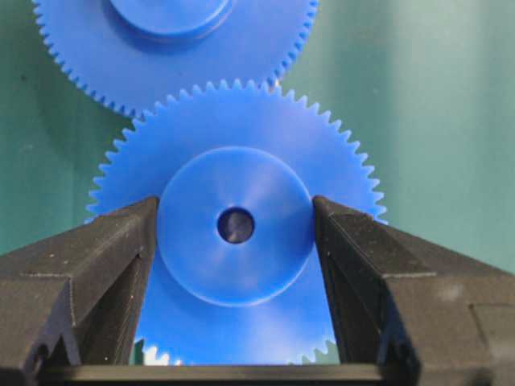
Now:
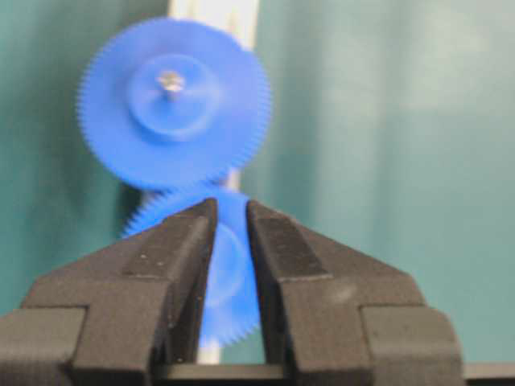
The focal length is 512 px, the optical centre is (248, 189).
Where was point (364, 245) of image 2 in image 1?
[472, 136]
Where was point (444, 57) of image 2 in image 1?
out of view
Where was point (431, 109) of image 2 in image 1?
out of view
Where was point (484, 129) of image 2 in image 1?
out of view
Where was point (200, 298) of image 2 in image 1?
on the gripper
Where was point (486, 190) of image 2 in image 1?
out of view
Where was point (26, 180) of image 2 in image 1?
out of view
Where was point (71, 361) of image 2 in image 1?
on the gripper
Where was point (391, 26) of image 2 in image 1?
out of view
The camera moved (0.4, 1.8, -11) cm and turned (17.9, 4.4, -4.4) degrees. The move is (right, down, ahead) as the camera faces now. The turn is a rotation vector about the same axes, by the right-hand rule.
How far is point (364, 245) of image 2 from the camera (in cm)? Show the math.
In image 1: (472, 136)
Lens distortion: small
With the camera's turn undone = (472, 136) rotated by (-17.9, -4.4, 4.4) degrees = (428, 313)
Parallax in y = 313 - 245 = 68 px
Pixels from centre = 313 - 189 = 124 px
Depth = (focal length * move down - pixels from centre * move ahead) / parallax = (512 * 1.8 - 124 * (-11)) / 68 = (921.6 - (-1364)) / 68 = 2285.6 / 68 = 33.6 cm
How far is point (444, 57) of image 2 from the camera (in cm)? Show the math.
In image 1: out of view, so can't triangulate
Estimated depth: about 35.8 cm
